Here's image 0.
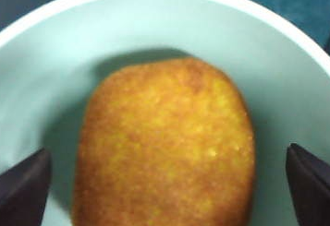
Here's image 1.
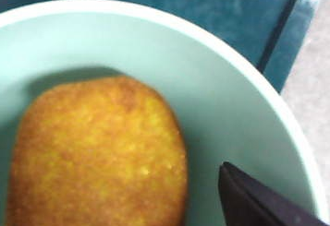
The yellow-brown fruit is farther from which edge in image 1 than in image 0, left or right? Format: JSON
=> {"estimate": "right"}
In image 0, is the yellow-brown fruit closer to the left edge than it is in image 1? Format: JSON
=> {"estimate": "no"}
